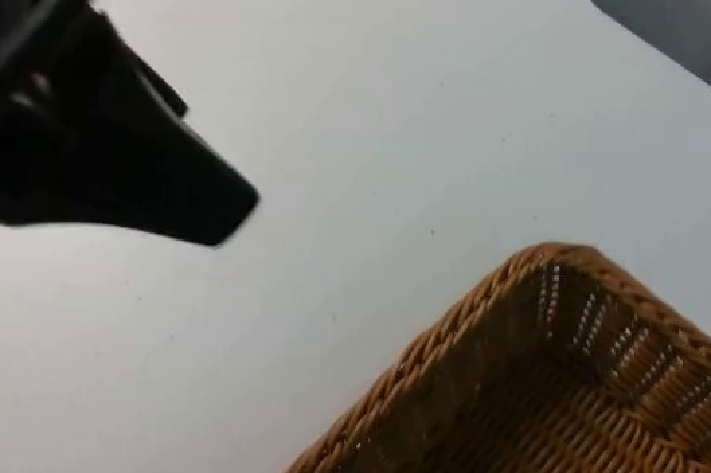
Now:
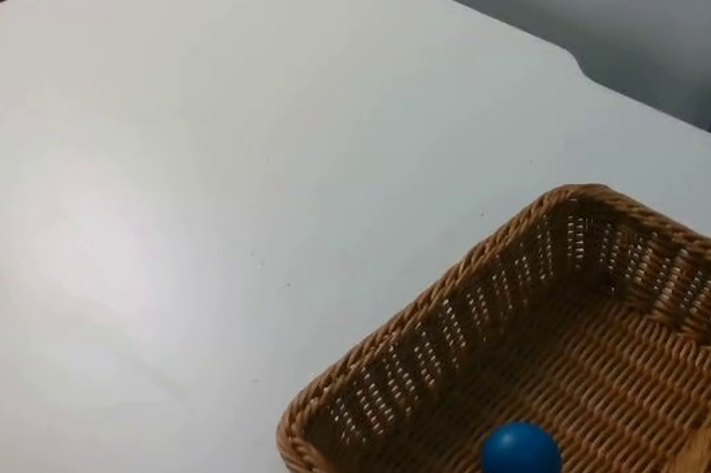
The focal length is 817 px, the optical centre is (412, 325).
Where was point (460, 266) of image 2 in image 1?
[389, 378]
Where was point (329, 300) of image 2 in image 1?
[226, 379]
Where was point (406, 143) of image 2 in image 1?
[340, 121]
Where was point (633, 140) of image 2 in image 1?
[640, 122]
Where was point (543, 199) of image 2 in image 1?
[509, 268]
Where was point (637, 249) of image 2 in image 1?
[625, 333]
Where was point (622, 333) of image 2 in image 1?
[595, 438]
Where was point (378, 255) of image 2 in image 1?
[293, 308]
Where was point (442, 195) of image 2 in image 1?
[383, 210]
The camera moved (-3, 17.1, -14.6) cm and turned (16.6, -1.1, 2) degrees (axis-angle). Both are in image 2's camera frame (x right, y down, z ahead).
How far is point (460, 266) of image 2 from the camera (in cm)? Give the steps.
Same point in image 1: (389, 378)
Lens distortion: small
Corrected for the turn = (389, 378) rotated by (-16.6, 1.1, -2) degrees = (410, 628)
Disparity in y = 628 - 266 = 362 px
Pixels from centre = 628 - 325 = 303 px
Depth = (focal length * move down - pixels from centre * move ahead) / disparity = (817 * 17.1 - 303 * (-14.6)) / 362 = (13970.7 - (-4423.8)) / 362 = 18394.5 / 362 = 50.8 cm
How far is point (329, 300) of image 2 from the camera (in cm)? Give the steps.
Same point in image 1: (226, 379)
Lens distortion: small
Corrected for the turn = (226, 379) rotated by (-16.6, 1.1, -2) degrees = (237, 635)
Disparity in y = 635 - 300 = 335 px
Pixels from centre = 635 - 325 = 310 px
Depth = (focal length * move down - pixels from centre * move ahead) / disparity = (817 * 17.1 - 310 * (-14.6)) / 335 = (13970.7 - (-4526)) / 335 = 18496.7 / 335 = 55.2 cm
